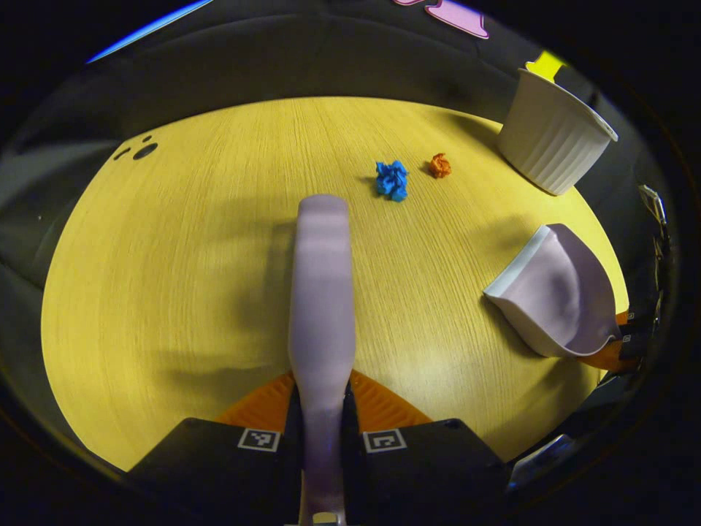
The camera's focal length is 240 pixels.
With the spot at (x=285, y=435) set to zero depth, the spot at (x=226, y=102) sits at 25.1 cm.
With the broom at (x=323, y=291) set to zero depth, the spot at (x=262, y=183) sits at 10.5 cm.
With the spot at (x=204, y=396) set to zero depth, the spot at (x=278, y=164) sits at 12.2 cm.
With the spot at (x=318, y=304) set to zero depth, the spot at (x=420, y=240) sits at 10.1 cm.
Straight-line distance, the spot at (x=420, y=240) to the broom at (x=323, y=291): 13.5 cm.
